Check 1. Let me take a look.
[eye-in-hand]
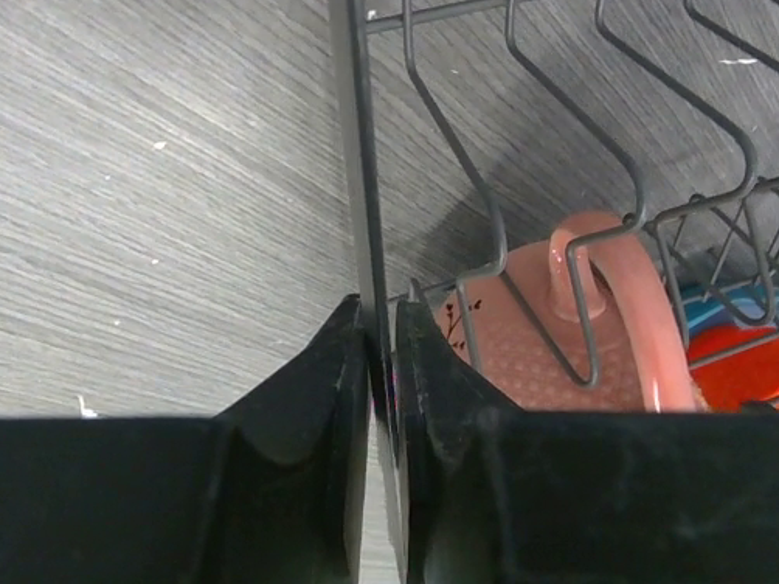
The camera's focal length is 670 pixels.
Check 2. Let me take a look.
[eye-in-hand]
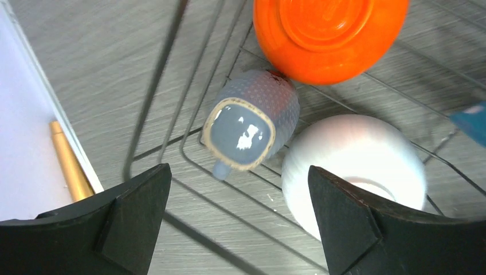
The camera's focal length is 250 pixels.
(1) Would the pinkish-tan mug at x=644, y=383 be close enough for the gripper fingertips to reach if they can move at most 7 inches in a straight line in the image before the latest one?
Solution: yes
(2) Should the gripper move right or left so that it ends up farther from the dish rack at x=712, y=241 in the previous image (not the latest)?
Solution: left
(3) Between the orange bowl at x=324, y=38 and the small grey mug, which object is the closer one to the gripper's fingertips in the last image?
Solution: the small grey mug
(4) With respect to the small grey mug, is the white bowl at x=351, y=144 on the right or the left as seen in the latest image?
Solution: right
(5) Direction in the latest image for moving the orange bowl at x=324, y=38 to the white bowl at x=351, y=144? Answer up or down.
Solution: down
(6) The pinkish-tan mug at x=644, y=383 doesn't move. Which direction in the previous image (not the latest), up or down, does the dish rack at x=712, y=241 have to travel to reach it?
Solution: down
